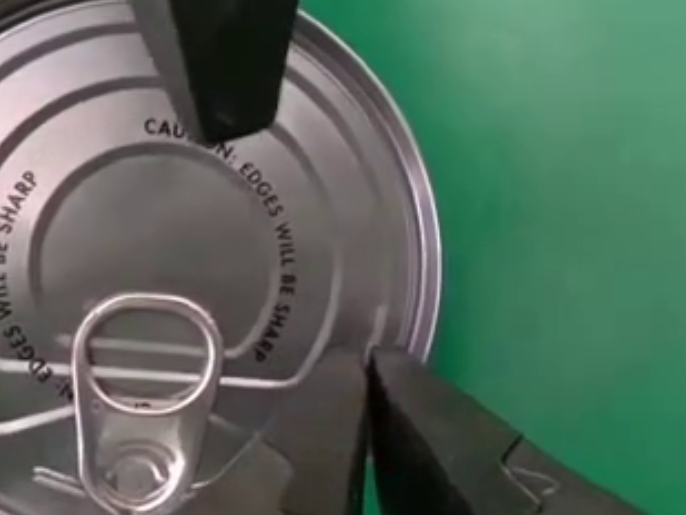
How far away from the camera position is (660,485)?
0.404 feet

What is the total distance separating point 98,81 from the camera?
101mm

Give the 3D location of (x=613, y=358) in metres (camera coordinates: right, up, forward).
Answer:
(0.048, -0.018, 0.130)

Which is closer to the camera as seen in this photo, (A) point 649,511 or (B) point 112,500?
(B) point 112,500

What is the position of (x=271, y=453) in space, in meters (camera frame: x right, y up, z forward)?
(-0.007, -0.019, 0.070)

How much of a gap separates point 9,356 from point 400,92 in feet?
0.31

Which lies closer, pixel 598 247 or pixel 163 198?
pixel 163 198

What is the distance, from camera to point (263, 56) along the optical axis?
8.6 centimetres

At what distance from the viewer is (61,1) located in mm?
99

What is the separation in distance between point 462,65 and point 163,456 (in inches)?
3.95

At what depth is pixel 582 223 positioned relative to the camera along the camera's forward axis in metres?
0.14

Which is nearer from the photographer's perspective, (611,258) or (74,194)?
(74,194)

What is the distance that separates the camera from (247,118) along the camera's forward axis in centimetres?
8.7

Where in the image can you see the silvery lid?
[132, 280]

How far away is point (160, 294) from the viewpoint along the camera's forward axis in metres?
0.10

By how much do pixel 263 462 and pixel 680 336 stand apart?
0.296ft

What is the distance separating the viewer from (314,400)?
0.275ft

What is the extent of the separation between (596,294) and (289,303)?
2.41 inches
